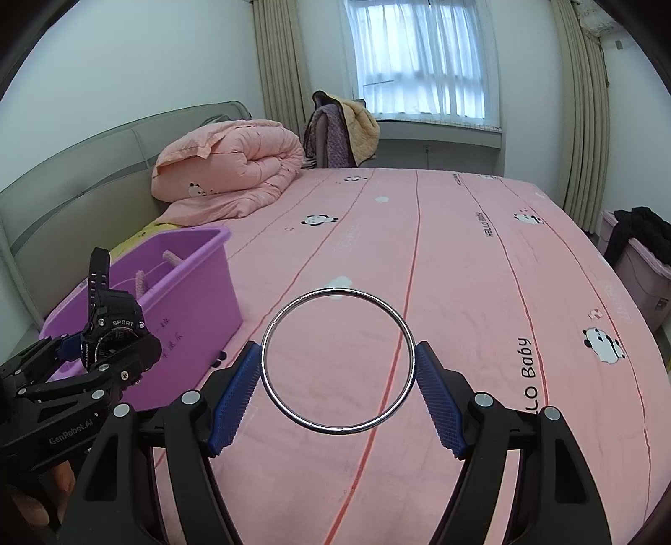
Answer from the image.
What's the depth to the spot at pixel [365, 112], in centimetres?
156.6 centimeters

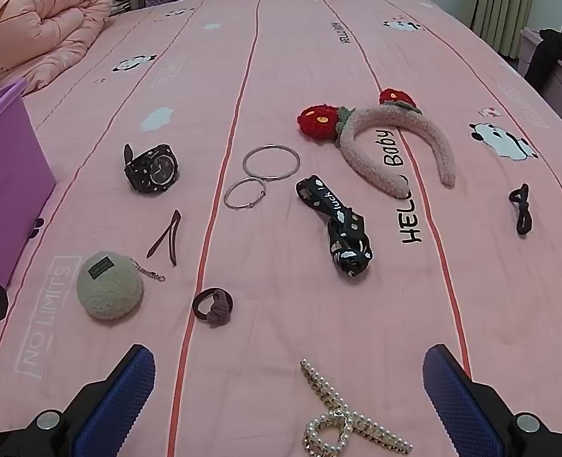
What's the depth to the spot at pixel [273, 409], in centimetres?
23.9 centimeters

